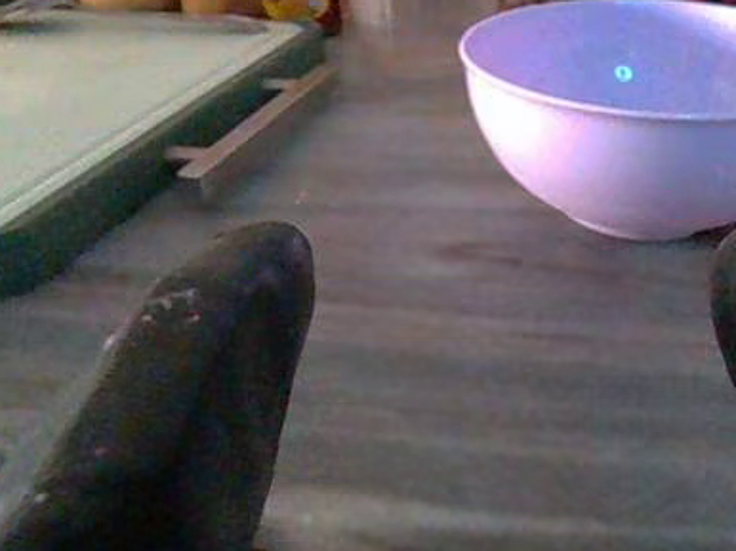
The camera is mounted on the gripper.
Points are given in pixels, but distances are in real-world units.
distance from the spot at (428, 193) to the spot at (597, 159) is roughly 9.4 centimeters
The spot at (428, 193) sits 31.0 centimeters from the camera.
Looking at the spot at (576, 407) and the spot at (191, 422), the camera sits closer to the spot at (191, 422).
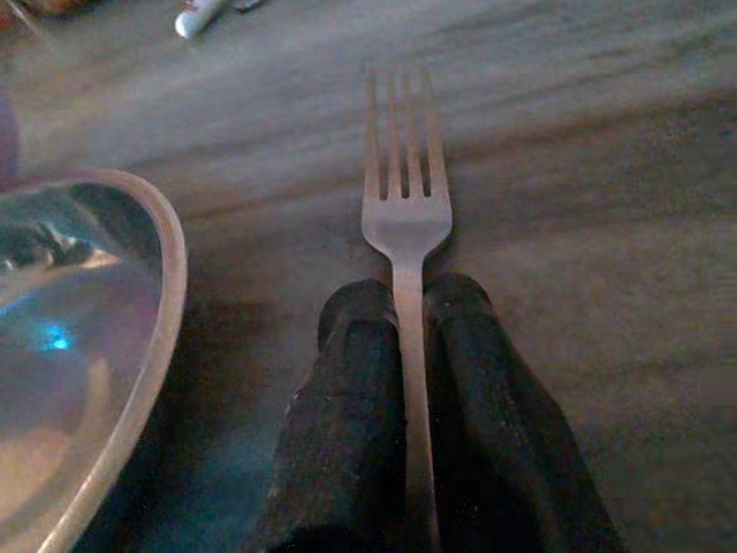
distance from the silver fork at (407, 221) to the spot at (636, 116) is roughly 6.2 centimeters
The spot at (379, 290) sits 10.2 centimeters from the camera.
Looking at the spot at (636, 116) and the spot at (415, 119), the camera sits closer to the spot at (636, 116).
